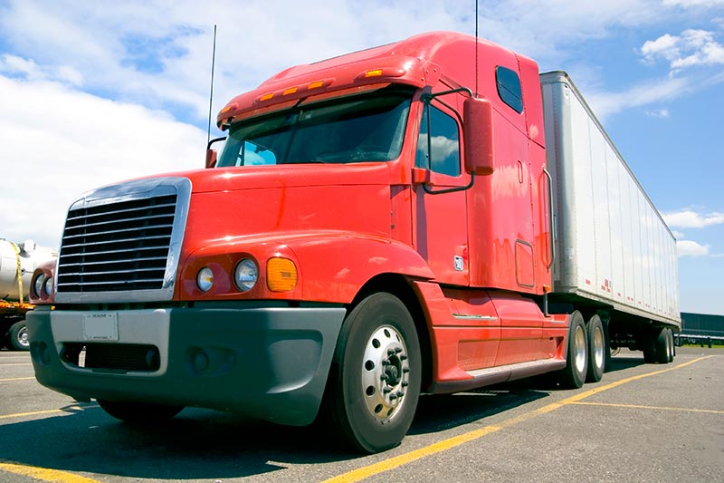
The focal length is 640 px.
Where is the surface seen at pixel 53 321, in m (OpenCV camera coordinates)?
(-2.01, 0.52, 4.15)

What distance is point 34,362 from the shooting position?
4.39 m

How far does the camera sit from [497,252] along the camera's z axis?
20.0 ft

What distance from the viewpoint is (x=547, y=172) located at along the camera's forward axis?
8.13 meters

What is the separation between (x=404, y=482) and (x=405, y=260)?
158 centimetres

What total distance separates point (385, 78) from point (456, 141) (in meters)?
1.00

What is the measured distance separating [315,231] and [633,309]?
1006cm

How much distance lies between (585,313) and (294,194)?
710 centimetres

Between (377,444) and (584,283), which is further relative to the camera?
(584,283)

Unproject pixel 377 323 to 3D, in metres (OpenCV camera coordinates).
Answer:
(0.10, 0.53, 4.11)

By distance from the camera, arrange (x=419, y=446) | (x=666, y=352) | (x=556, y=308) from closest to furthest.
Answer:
(x=419, y=446) < (x=556, y=308) < (x=666, y=352)

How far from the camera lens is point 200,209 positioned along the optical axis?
3.80m

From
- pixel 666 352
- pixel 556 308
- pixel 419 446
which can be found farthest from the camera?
pixel 666 352

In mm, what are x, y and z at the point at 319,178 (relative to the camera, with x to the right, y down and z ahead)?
(-283, -420, 4285)

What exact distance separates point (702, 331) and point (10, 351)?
4287 cm

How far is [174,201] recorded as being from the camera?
384 cm

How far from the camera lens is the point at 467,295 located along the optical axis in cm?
569

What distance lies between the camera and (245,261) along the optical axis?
3.51 metres

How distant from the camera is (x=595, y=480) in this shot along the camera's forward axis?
356 centimetres

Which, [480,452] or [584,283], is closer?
[480,452]

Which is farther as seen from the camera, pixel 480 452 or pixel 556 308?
pixel 556 308

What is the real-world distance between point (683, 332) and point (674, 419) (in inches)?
1670

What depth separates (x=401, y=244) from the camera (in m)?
4.61
